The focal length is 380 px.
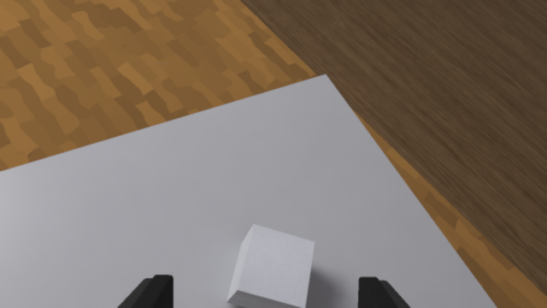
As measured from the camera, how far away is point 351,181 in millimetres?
257

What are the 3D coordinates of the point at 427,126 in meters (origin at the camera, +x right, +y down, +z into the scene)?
(0.619, -0.112, 1.512)

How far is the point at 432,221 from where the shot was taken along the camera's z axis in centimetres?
25.8

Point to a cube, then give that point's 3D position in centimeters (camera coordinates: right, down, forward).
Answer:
[272, 270], at (-0.1, 5.5, 17.9)

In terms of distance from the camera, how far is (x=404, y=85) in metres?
1.599

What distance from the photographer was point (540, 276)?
1286mm

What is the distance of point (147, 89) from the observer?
251 millimetres

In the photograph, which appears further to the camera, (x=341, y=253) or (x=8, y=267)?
(x=341, y=253)

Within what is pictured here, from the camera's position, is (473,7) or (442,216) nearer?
(442,216)

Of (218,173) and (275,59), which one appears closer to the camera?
(218,173)

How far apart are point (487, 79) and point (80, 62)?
1.929 metres

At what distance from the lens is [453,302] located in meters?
0.231

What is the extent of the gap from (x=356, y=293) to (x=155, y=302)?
0.446ft

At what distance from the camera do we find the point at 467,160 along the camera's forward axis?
4.834 feet

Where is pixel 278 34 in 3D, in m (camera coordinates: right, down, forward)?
(0.019, -0.492, 1.554)

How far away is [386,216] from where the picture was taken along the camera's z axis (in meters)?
0.250

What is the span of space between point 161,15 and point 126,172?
0.445ft

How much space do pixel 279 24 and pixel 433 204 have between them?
4.751 feet
